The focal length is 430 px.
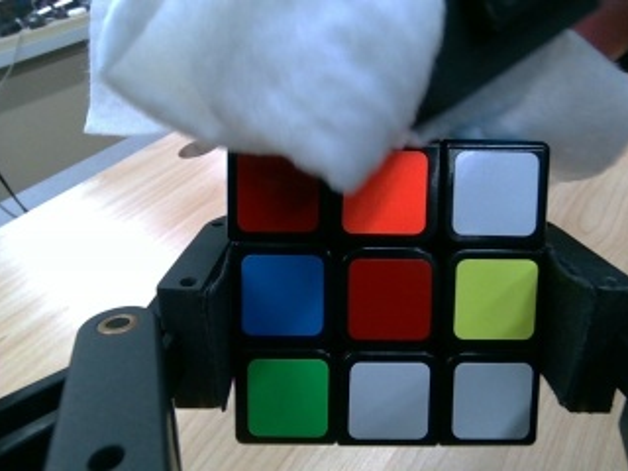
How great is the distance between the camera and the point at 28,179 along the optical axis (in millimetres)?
1414

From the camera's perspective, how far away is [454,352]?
8.1 centimetres

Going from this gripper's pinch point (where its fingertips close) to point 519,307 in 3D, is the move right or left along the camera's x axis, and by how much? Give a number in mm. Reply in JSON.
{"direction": "right", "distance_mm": 25}

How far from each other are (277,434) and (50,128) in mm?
1628

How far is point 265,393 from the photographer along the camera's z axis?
0.083 meters

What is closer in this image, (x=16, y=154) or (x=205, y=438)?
(x=205, y=438)

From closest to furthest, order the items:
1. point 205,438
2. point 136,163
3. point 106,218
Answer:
point 205,438 → point 106,218 → point 136,163

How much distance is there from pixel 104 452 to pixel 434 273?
0.058 metres

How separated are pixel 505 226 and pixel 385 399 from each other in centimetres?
4.0

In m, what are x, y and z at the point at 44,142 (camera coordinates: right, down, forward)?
(-0.878, -0.304, 1.416)

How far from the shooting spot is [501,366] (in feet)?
0.260

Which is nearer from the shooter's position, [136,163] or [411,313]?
[411,313]

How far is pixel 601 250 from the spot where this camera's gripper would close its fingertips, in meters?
0.188

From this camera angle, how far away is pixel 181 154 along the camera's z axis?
1.574ft

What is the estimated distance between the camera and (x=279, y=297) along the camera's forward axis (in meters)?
0.082

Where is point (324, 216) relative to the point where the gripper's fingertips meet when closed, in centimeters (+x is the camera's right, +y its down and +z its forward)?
(-1.2, -0.5, -3.1)

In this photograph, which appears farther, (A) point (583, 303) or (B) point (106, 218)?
(B) point (106, 218)

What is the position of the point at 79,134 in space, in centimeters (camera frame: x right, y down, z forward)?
(-80.1, -34.7, 148.5)

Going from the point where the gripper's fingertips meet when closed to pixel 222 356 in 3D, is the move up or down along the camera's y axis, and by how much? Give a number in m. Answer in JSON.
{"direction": "down", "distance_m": 0.020}

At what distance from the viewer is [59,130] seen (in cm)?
143.7

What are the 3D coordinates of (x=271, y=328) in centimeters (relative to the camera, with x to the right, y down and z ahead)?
(-0.8, 1.8, 8.3)

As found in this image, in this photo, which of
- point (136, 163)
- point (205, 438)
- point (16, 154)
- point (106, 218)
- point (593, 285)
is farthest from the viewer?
point (16, 154)

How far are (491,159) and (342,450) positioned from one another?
0.146 meters

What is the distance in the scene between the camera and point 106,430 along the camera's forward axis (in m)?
0.050

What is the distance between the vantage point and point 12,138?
1350mm

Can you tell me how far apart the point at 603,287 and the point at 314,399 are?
0.178ft

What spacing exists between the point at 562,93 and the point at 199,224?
0.300m
